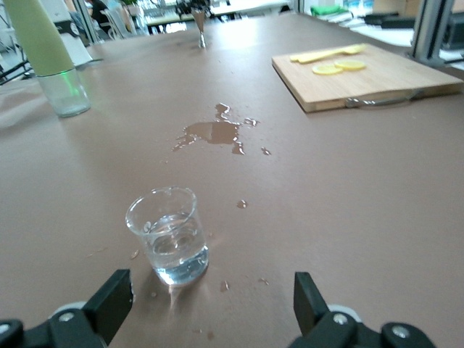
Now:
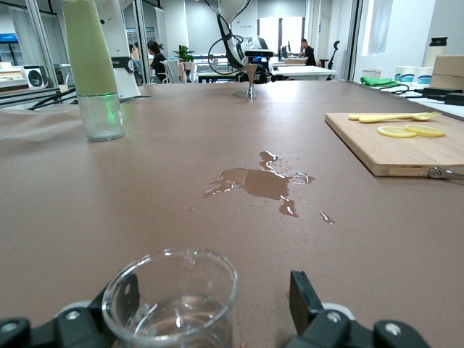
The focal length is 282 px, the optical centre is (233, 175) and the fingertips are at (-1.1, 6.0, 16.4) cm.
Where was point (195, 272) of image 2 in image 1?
[172, 199]
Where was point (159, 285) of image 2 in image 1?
[152, 211]
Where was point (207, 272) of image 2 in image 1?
[179, 198]
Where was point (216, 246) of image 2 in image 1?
[187, 184]
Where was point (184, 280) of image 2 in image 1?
[167, 205]
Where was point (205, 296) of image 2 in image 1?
[180, 212]
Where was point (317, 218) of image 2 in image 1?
[259, 152]
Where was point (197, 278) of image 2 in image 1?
[174, 202]
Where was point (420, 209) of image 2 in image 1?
[333, 134]
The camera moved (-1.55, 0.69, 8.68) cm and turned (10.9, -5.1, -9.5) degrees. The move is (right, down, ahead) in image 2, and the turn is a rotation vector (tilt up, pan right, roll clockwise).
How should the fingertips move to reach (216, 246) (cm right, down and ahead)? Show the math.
In image 1: (187, 184)
Lens distortion: small
With the camera's turn undone = (187, 184) rotated by (-10.9, 5.1, 9.5) degrees = (206, 232)
Disparity in y = 232 - 246 = -14 px
Pixels from centre = 232 - 175 = 57 px
Depth = (focal length * move down - pixels from centre * move ahead) / disparity = (282 * 0.69 - 57 * 8.68) / (-14) = (194.58 - 494.76) / (-14) = -300.18 / (-14) = 21.4 cm
Right of the camera = (x - centre x) * depth / focal length = (216 - 233) * 21.4 / 282 = -1.3 cm
Down from the camera = (y - centre y) * depth / focal length = (246 - 175) * 21.4 / 282 = 5.4 cm
From the fingertips = (right, down, depth) - fingertips = (-1.3, 5.4, 21.4) - (-1.1, 6.0, 16.4) = (-0.2, -0.6, 5.0) cm
Between the fingers? no
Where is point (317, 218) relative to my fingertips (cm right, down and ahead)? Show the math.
In image 1: (259, 152)
Lens distortion: small
With the camera's turn undone = (259, 152) rotated by (-10.9, 5.1, 9.5) degrees = (284, 212)
Disparity in x = 284 - 317 = -33 px
Pixels from centre = 284 - 233 = 51 px
Depth = (focal length * move right - pixels from centre * move ahead) / disparity = (282 * (-1.55) - 51 * 8.68) / (-33) = (-437.1 - 442.68) / (-33) = -879.78 / (-33) = 26.7 cm
Right of the camera = (x - centre x) * depth / focal length = (317 - 233) * 26.7 / 282 = 8.0 cm
Down from the camera = (y - centre y) * depth / focal length = (218 - 175) * 26.7 / 282 = 4.1 cm
From the fingertips = (right, down, depth) - fingertips = (8.0, 4.1, 26.7) - (-1.1, 6.0, 16.4) = (9.1, -1.9, 10.3) cm
Between the fingers? no
